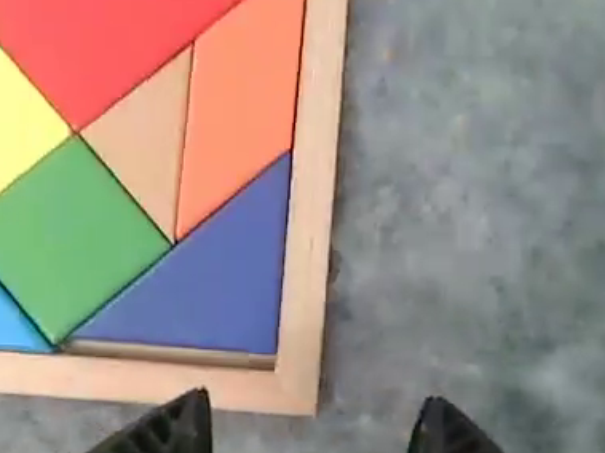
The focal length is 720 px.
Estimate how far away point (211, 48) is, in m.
0.172
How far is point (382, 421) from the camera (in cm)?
17.5
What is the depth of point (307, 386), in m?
0.167
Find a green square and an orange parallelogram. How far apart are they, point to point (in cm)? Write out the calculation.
Green square: at (66, 238), depth ≈ 16.8 cm
Orange parallelogram: at (241, 96), depth ≈ 17.2 cm
Difference in the image plane ≈ 5.3 cm
Depth difference = 17.2 - 16.8 = 0.4 cm
Total distance = sqrt(difference in the image plane^2 + depth difference^2) = sqrt(5.3^2 + 0.4^2) = 5.3 cm
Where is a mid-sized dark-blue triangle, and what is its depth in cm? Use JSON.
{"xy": [209, 271], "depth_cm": 16.9}
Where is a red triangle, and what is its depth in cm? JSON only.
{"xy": [98, 15], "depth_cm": 17.3}
